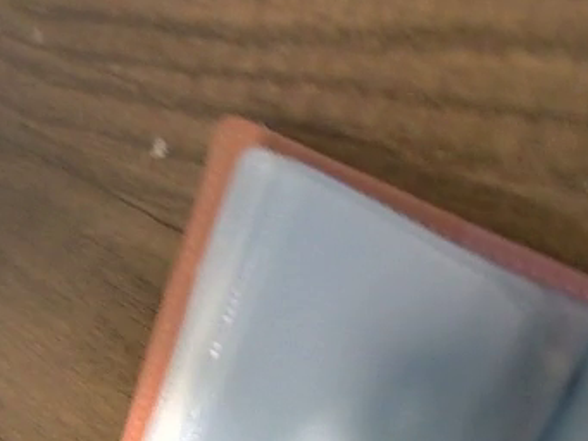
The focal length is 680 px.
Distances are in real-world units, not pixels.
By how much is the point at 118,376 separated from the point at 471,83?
11.2cm

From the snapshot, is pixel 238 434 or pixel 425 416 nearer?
pixel 425 416

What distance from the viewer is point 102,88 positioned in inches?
7.22

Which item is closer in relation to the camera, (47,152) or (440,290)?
(440,290)

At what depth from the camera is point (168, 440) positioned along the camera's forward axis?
145mm

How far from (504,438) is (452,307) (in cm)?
2.2

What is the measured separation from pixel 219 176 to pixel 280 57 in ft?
0.097

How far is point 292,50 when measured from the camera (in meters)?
0.145

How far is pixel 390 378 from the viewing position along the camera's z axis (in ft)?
0.371

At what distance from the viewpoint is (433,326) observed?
0.109m

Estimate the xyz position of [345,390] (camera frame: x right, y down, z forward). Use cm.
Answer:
(0.9, 3.0, 11.8)

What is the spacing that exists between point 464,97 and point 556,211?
2.6cm

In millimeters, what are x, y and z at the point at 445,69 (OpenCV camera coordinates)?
(27, -27, 123)

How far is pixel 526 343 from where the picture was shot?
0.101m

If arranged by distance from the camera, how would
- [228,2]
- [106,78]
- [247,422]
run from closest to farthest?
[247,422], [228,2], [106,78]

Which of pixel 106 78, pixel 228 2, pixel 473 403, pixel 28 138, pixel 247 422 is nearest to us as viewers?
pixel 473 403

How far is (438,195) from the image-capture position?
0.122 metres

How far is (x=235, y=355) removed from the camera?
13.3 centimetres

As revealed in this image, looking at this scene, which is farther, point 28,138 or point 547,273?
point 28,138

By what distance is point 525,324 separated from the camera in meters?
0.101

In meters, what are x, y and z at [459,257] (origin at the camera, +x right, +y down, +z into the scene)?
(0.026, 0.006, 0.107)

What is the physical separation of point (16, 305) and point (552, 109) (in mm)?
162
